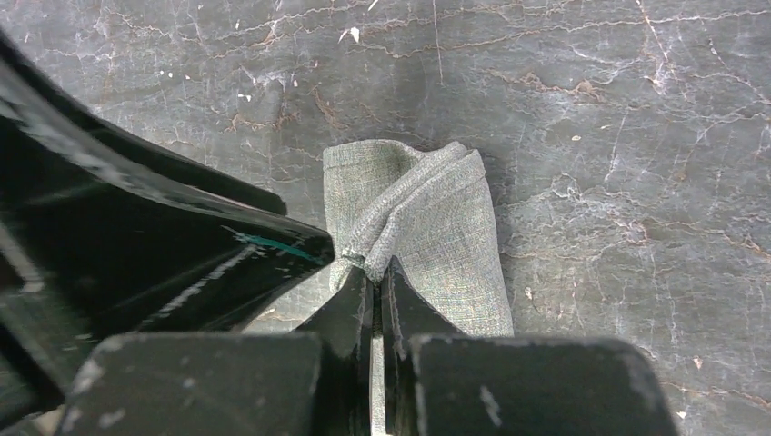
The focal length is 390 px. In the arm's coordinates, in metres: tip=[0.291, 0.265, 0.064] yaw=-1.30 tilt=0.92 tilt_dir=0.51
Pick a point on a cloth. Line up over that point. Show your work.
Cloth: pixel (408, 203)
Spot straight below the gripper: (412, 251)
Error right in the image: about 0.012 m
Error up in the image: about 0.023 m
Image right, in the arm's axes = (cos(yaw), sin(yaw)) = (cos(-1.30), sin(-1.30)) = (0.267, -0.964)
Image up, in the arm's axes = (-sin(yaw), cos(yaw)) = (0.964, 0.267)
Move = error right * image right + error up * image up = 0.012 * (0.267, -0.964) + 0.023 * (0.964, 0.267) = (0.025, -0.005) m
New position = tip + move = (0.291, 0.265) + (0.025, -0.005) = (0.316, 0.260) m
Distance to move = sqrt(0.025^2 + (-0.005)^2) = 0.025 m
Lined up to begin with (within 0.02 m)? 0.025 >= 0.02, so no
